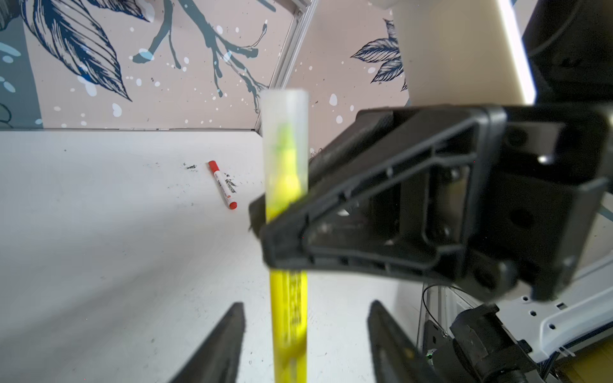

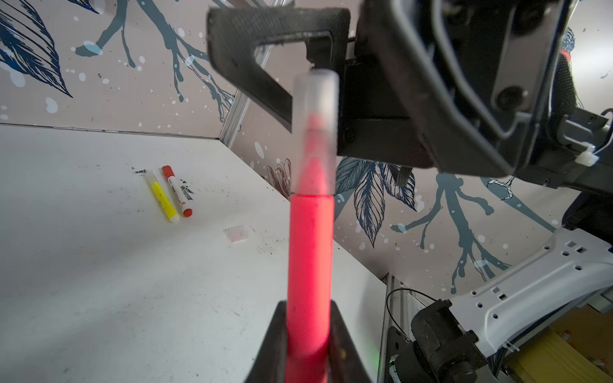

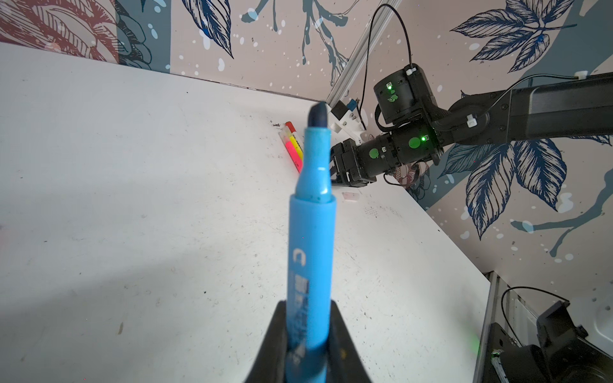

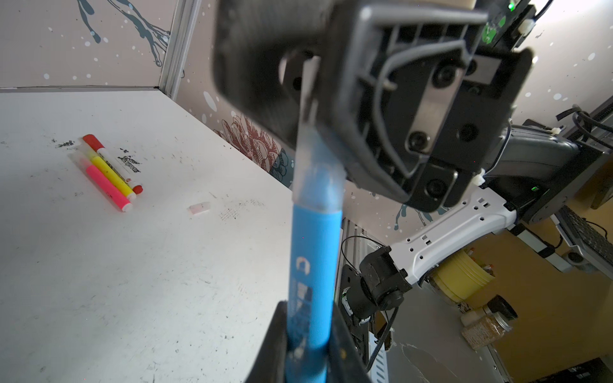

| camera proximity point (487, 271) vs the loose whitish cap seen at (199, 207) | the loose whitish cap seen at (199, 207) |
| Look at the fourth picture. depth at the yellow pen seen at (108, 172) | 14.3 in |
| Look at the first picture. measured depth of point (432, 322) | 18.0 in |
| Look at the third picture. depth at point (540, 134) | 9.5 in |
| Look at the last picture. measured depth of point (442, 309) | 25.9 in |
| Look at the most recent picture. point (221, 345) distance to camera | 11.5 in |
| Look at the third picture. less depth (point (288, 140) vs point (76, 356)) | point (76, 356) |
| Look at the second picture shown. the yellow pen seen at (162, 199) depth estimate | 15.5 in |
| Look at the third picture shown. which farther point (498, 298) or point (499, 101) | point (498, 298) |
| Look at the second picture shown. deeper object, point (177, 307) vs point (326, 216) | point (177, 307) |
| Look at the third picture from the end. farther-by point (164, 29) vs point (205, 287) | 7.3 in |
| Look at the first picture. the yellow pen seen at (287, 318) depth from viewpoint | 3.5 in |
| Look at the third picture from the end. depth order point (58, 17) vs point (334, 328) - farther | point (58, 17) |
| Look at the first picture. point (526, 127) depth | 2.8 in |
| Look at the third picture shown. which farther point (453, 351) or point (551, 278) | point (551, 278) |
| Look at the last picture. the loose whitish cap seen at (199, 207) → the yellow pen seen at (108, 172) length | 6.0 in |
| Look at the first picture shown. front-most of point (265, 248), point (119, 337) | point (265, 248) |
